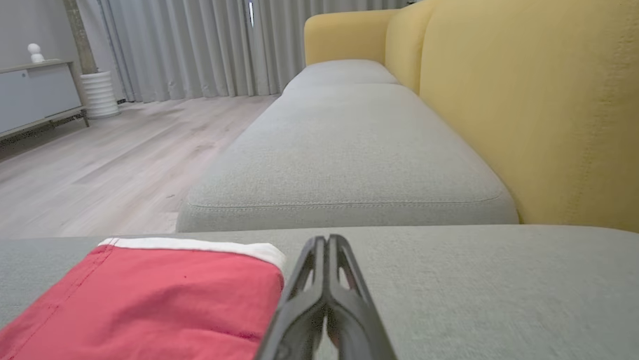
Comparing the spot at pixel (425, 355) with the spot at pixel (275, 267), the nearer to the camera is the spot at pixel (425, 355).
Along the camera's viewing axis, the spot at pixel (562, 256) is 31.4 centimeters out.
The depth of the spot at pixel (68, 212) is 131.4 centimeters.
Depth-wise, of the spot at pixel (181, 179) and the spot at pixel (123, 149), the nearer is the spot at pixel (181, 179).
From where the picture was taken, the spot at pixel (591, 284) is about 27.0 centimeters away.
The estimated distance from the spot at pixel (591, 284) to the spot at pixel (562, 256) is 4.7 centimeters.
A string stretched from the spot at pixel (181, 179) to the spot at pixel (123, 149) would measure 74.7 centimeters.
